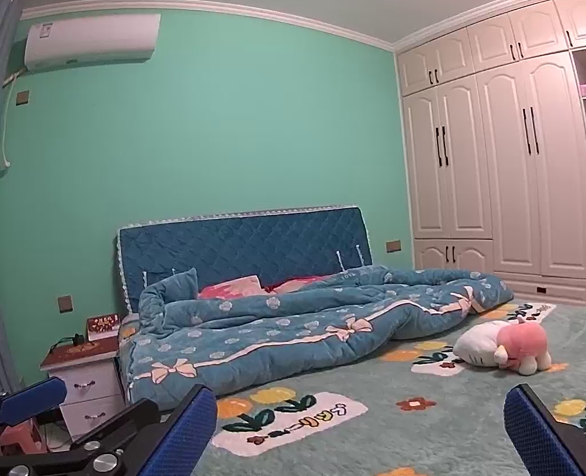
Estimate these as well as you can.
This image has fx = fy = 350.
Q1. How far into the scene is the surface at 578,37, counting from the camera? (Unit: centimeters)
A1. 151.2 centimeters, roughly.

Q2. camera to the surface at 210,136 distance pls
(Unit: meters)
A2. Around 2.237 meters.

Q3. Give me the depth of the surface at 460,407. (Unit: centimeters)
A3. Somewhere near 63.5 centimeters.

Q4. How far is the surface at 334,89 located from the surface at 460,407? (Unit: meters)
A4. Somewhere around 2.607 meters.

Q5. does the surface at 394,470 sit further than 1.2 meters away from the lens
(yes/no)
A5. No

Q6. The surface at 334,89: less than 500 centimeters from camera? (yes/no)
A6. Yes

